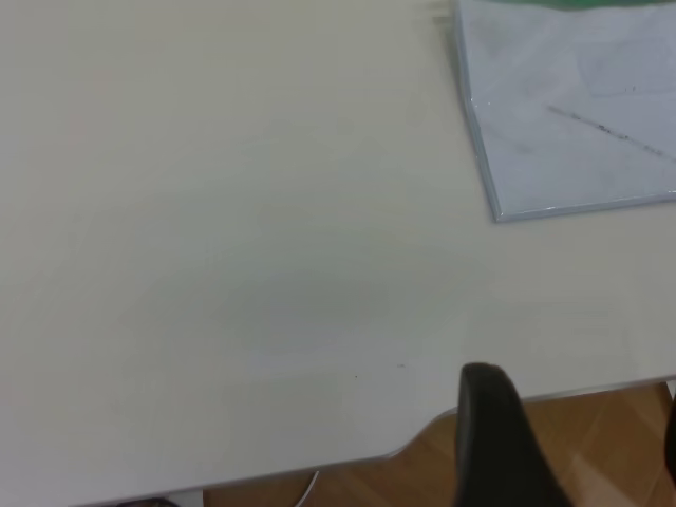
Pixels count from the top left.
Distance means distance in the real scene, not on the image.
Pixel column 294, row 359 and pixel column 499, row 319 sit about 158 millimeters from each other.
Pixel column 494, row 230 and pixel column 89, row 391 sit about 330 millimeters from each other.
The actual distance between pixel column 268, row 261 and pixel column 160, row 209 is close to 99 millimeters.
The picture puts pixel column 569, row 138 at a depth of 563 millimeters.
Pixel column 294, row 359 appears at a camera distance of 473 millimeters.
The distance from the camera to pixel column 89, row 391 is 457 millimeters.
